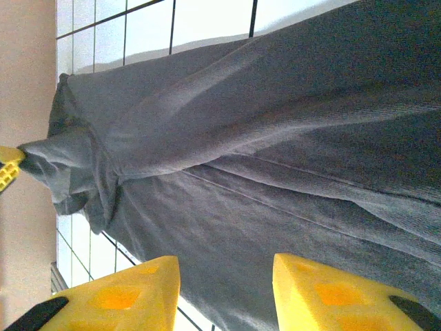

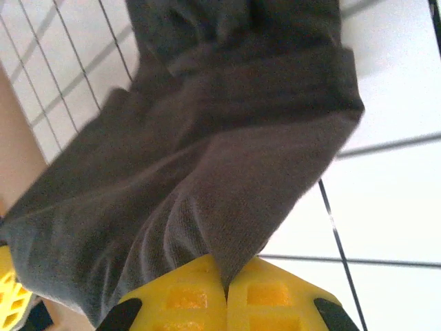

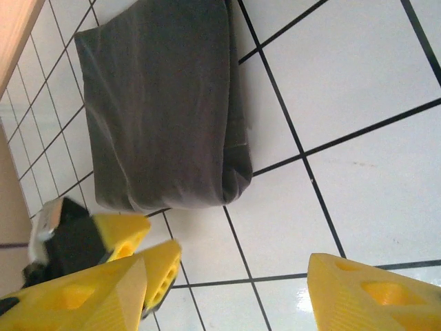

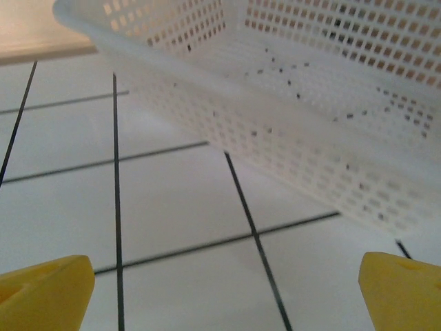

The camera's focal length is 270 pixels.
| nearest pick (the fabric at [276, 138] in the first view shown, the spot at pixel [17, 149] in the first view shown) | The fabric at [276, 138] in the first view shown. |
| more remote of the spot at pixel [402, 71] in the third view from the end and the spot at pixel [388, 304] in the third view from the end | The spot at pixel [388, 304] in the third view from the end. |
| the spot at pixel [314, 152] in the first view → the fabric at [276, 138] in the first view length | 1 inch. |
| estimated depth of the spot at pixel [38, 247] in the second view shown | 7 inches. |
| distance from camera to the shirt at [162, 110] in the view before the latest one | 11 inches. |
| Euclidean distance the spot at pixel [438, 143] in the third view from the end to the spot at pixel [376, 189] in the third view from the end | 2 inches. |
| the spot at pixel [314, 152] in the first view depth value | 6 inches. |
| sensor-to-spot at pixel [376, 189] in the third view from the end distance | 9 inches. |
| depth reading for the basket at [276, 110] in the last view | 5 inches. |
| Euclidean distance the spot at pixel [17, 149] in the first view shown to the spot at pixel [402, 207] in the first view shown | 18 inches. |
